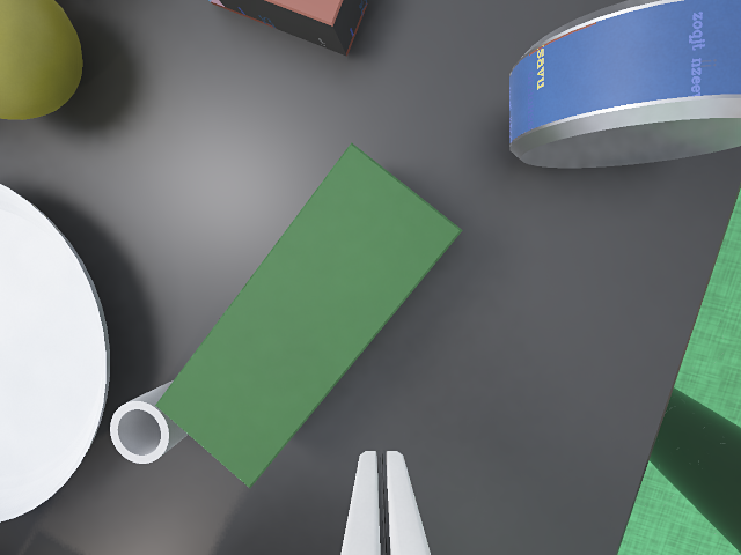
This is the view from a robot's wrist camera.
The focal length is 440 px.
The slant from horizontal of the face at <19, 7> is 63°.
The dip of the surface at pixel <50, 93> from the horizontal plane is 85°.
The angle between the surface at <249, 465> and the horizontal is 0°.
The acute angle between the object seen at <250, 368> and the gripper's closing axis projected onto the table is 52°.
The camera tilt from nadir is 9°.
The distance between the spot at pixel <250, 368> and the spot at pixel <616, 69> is 16.2 cm.
